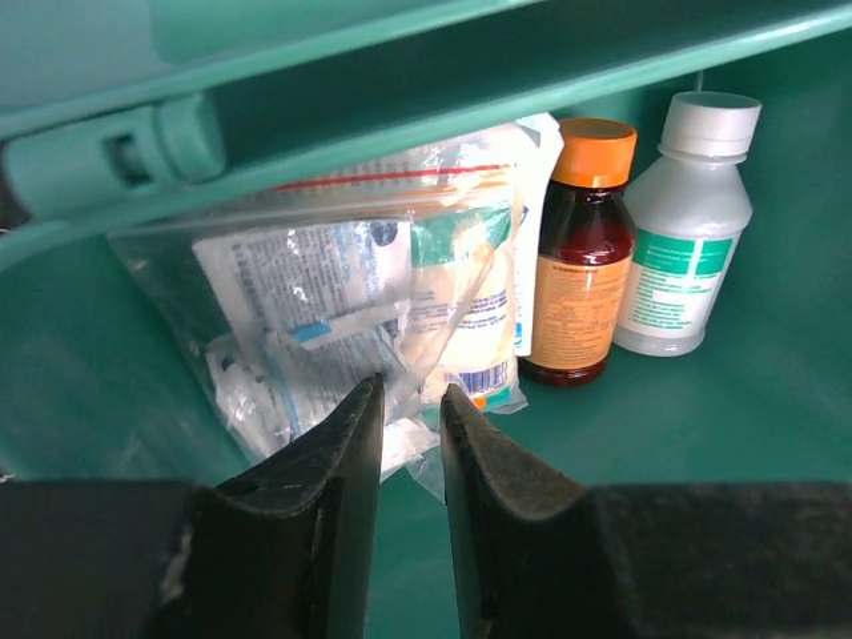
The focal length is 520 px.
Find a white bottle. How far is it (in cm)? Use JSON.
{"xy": [687, 203], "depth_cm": 18.6}
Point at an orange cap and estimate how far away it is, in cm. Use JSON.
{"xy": [595, 159], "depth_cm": 16.9}
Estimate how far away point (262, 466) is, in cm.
8.5
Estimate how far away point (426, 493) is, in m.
0.195
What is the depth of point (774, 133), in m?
0.176
